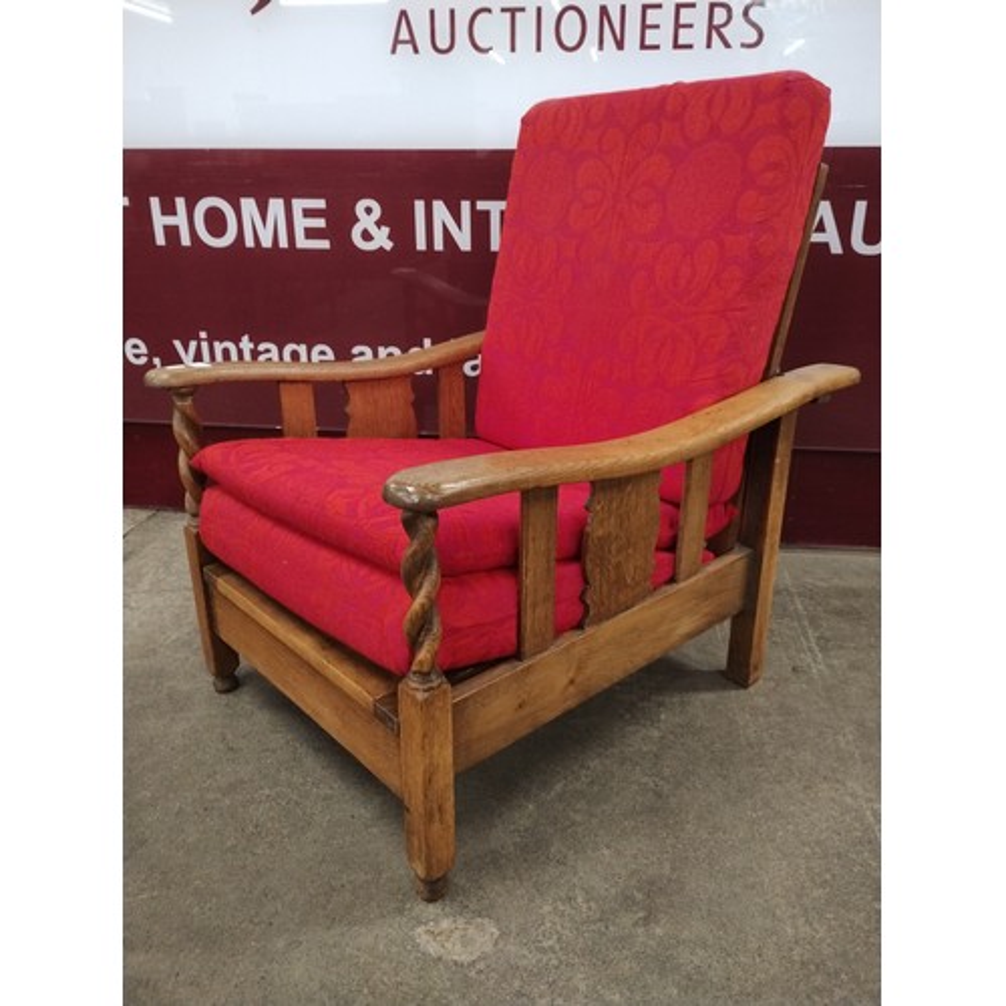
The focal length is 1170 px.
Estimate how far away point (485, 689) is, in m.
1.615
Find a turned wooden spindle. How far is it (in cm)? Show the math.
Position in the image: (427, 717)
Edges: (415, 512), (431, 898)
Size in the image = sqrt((431 - 415)**2 + (898 - 512)**2) = 386 px
Real size ~ 51.2 cm
Distance = focal length * real size / size in the image = 1170 * 51.2 / 386 = 155.2 cm
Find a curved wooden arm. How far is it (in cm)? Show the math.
Position in the image: (614, 453)
Edges: (389, 501), (856, 381)
Size in the image = sqrt((856 - 389)**2 + (501 - 381)**2) = 482 px
Real size ~ 65.2 cm
Distance = focal length * real size / size in the image = 1170 * 65.2 / 482 = 158.3 cm
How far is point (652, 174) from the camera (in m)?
1.904
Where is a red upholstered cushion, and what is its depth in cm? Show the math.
Position in the image: (375, 526)
Edges: (194, 461), (721, 526)
Size in the image = sqrt((721 - 194)**2 + (526 - 461)**2) = 531 px
Real size ~ 78.7 cm
Distance = focal length * real size / size in the image = 1170 * 78.7 / 531 = 173.4 cm
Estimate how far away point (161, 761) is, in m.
1.946
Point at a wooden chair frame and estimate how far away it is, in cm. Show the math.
Position in the image: (546, 660)
Edges: (208, 660), (854, 383)
Size in the image = sqrt((854 - 208)**2 + (660 - 383)**2) = 703 px
Real size ~ 102.9 cm
Distance = focal length * real size / size in the image = 1170 * 102.9 / 703 = 171.3 cm
